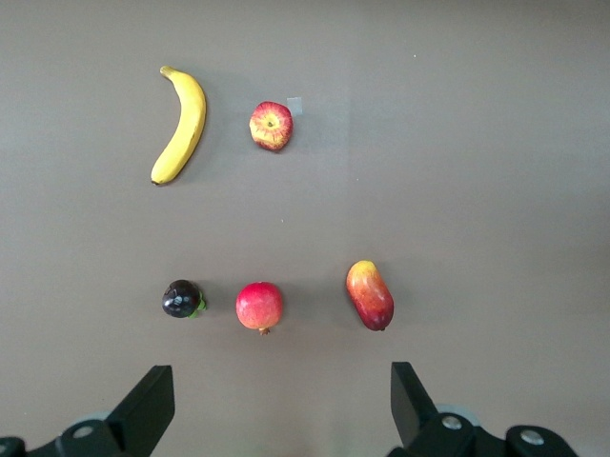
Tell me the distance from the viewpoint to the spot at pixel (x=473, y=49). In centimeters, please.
about 60.4 centimeters
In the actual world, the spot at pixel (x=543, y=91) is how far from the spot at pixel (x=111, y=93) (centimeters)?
about 72.0 centimeters
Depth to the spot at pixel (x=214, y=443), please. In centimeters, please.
about 68.1 centimeters
